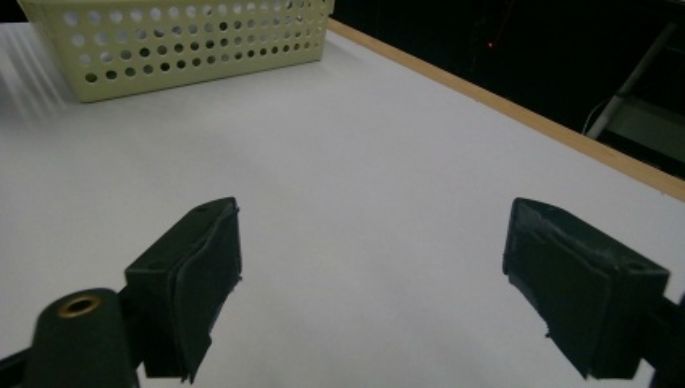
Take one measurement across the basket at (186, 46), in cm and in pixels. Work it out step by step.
Actual size ~ 26.7 cm
Opposite edges: (52, 51), (322, 51)
Apparent size = 322 - 52 = 270 px
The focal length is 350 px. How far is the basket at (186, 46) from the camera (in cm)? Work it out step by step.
Depth = focal length * actual size / apparent size = 350 * 26.7 / 270 = 34.6 cm
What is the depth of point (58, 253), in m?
0.189
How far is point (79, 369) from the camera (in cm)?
4.7
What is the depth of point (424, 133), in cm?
34.4
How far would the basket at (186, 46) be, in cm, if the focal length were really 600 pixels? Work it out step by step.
Depth = focal length * actual size / apparent size = 600 * 26.7 / 270 = 59.3 cm
